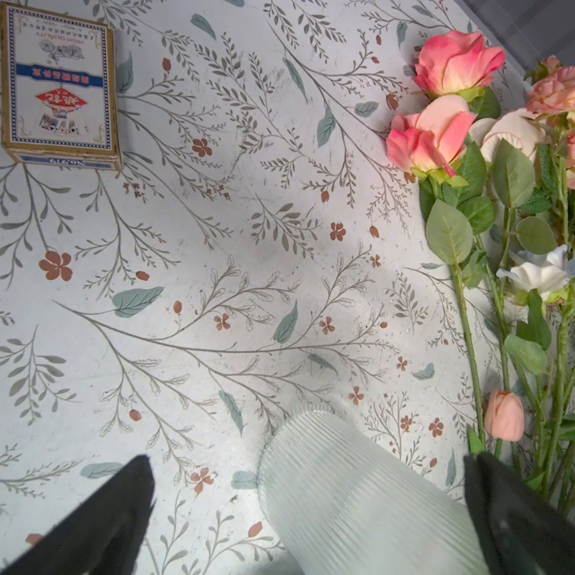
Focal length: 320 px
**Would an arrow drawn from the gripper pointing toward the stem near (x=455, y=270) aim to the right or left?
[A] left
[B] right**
B

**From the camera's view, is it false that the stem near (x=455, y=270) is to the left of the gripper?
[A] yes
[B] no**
A

